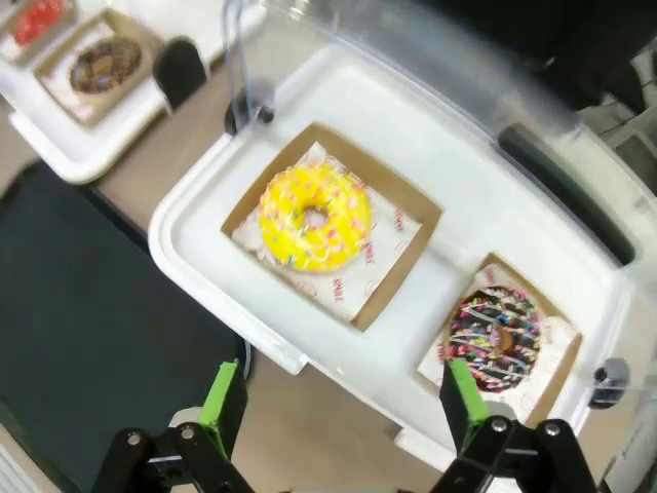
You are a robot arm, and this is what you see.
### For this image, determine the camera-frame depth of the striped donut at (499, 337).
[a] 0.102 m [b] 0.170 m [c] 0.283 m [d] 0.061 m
[c] 0.283 m

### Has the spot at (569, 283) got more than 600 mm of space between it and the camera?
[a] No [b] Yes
[a] No

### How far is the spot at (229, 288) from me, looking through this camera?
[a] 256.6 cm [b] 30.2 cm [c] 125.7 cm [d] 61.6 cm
[b] 30.2 cm

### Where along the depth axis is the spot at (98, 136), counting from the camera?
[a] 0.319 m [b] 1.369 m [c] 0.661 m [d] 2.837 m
[a] 0.319 m

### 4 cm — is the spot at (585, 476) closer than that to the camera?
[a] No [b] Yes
[a] No

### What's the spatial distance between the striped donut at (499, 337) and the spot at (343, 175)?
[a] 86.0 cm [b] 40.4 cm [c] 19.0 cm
[c] 19.0 cm

